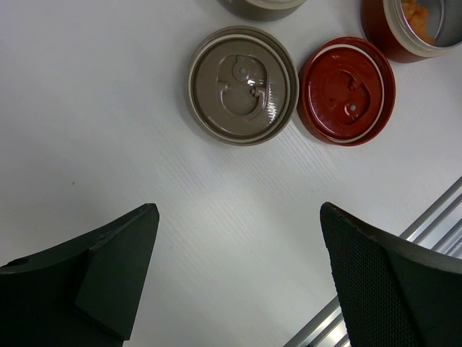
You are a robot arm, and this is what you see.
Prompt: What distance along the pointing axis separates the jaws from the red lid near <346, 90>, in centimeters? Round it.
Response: 20 centimeters

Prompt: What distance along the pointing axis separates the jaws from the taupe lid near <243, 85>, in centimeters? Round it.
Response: 17 centimeters

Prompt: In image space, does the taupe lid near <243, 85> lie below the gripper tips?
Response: no

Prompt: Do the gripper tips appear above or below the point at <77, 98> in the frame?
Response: below

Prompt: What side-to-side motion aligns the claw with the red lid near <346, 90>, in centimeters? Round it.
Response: right: 12 centimeters

